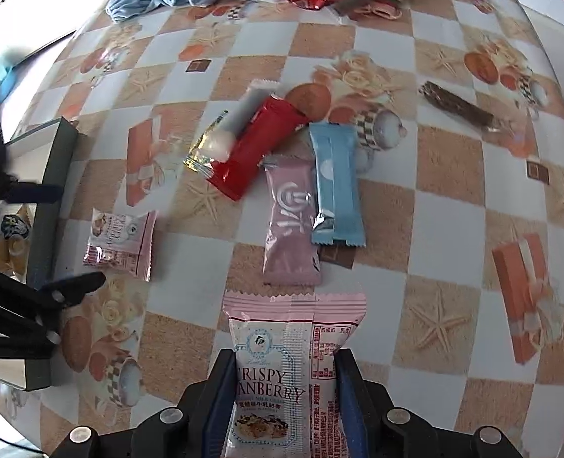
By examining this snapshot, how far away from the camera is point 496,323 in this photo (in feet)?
0.591

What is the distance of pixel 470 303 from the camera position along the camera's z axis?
18.9 centimetres

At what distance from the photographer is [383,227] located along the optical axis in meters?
0.215

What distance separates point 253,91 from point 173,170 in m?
0.097

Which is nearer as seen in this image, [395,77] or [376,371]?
[376,371]

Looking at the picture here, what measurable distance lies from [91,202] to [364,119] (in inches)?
10.25

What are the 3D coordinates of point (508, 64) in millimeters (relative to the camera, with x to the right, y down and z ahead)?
(250, -201, 245)

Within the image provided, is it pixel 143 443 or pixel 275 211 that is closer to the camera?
pixel 143 443

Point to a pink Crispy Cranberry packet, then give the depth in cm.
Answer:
[293,376], 10.1 cm

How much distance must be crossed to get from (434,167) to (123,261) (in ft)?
0.869

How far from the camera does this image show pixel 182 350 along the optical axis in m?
0.209

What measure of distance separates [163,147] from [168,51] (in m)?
0.150

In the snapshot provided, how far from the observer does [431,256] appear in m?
0.204

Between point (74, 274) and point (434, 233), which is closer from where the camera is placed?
point (434, 233)

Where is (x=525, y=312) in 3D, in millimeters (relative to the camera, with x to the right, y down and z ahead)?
(186, 55, 176)

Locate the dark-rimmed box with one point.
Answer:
[48, 215]

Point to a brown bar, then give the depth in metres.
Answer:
(457, 105), 0.225 metres

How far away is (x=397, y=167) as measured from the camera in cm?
22.7

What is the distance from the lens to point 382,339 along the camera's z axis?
0.192 metres

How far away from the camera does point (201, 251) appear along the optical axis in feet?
0.751
